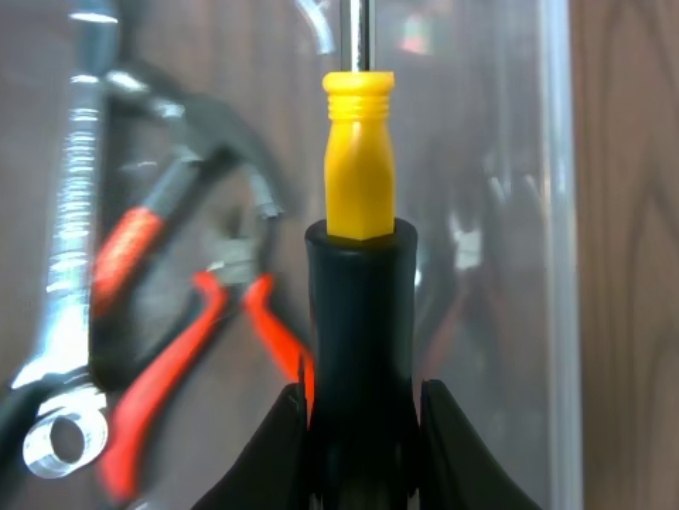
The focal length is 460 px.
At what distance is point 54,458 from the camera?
0.498 ft

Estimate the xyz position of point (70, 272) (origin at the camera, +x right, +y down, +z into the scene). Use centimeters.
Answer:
(-8.9, 0.6, 15.4)

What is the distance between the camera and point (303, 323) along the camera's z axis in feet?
0.595

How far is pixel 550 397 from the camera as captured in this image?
229 millimetres

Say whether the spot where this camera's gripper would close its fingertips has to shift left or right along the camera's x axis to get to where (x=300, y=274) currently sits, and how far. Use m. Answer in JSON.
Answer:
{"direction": "left", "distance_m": 0.019}

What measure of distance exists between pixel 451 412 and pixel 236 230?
0.387 feet

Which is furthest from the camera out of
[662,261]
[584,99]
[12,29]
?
[662,261]

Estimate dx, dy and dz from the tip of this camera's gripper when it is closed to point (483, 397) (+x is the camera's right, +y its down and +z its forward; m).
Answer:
(0.064, 0.033, 0.118)

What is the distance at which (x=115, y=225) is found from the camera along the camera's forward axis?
15.8cm

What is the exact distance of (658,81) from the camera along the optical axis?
25.7 cm

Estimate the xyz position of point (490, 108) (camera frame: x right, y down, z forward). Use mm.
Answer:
(72, -70, 215)

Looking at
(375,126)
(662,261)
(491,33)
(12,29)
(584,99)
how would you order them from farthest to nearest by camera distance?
(662,261) > (584,99) > (491,33) > (12,29) > (375,126)

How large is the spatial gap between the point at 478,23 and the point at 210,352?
0.618ft

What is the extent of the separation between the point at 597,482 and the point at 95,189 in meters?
0.277

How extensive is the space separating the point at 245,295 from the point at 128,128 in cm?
7.1

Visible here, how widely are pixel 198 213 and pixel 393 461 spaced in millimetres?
118

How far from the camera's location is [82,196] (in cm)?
15.5

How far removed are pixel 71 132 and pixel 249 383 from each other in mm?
106

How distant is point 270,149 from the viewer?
0.177m

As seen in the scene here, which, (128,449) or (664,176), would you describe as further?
(664,176)

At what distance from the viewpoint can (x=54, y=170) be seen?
0.499 feet

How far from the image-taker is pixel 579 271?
235 millimetres

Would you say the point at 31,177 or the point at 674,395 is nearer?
the point at 31,177

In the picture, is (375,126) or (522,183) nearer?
(375,126)

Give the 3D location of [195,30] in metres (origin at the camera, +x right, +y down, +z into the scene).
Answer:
(-0.052, -0.081, 0.167)

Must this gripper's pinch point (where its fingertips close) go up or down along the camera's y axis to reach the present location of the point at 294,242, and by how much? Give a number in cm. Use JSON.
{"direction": "up", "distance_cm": 3.9}

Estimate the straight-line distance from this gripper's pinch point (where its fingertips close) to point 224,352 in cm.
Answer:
8.9
